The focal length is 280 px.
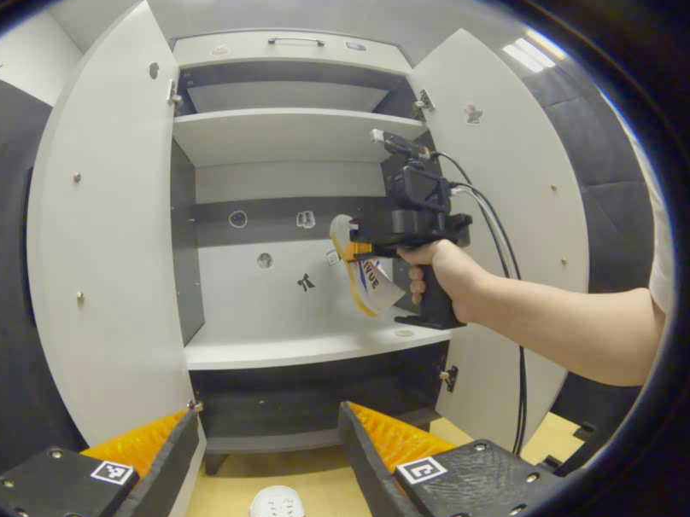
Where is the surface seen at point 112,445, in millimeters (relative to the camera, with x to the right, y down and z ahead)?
(-96, 99, 59)

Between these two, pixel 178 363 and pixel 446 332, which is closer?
pixel 178 363

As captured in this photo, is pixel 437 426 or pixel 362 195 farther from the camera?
pixel 362 195

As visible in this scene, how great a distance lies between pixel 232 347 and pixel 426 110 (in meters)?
0.649

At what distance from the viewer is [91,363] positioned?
0.114m

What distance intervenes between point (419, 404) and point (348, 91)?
85.7 cm

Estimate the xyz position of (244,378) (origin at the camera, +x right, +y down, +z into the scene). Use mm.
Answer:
(-232, 339, 579)

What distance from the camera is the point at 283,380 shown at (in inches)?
24.05

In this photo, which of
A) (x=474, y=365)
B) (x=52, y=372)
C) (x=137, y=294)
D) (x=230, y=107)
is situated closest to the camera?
(x=52, y=372)

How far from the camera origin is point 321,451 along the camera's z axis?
1.548ft

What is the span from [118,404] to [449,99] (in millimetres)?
663

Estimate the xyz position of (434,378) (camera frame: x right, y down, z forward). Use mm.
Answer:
(210, 279, 516)

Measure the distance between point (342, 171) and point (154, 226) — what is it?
522 mm

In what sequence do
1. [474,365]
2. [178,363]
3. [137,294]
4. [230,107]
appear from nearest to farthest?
[137,294], [178,363], [474,365], [230,107]

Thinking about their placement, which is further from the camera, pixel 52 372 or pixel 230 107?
pixel 230 107

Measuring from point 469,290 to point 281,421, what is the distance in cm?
45.4

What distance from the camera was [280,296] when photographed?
65.8cm

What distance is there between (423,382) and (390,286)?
33.7 centimetres

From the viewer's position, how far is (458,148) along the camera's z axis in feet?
1.395

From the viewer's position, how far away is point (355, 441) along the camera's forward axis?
0.111 meters

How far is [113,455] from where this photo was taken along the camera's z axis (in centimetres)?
5.3

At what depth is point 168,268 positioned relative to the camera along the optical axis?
0.310 metres

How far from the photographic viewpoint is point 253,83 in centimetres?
49.5
